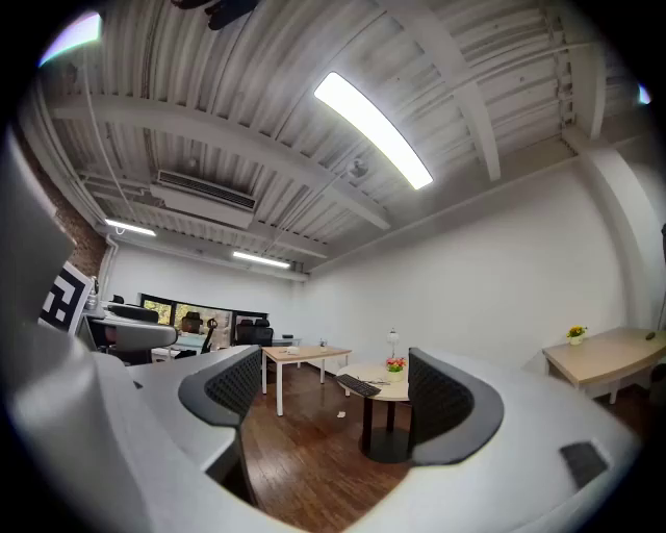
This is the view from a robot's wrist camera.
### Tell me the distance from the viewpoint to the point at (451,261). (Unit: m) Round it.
~1.76 m.

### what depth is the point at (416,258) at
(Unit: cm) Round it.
~215 cm.

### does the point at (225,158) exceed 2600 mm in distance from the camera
No.

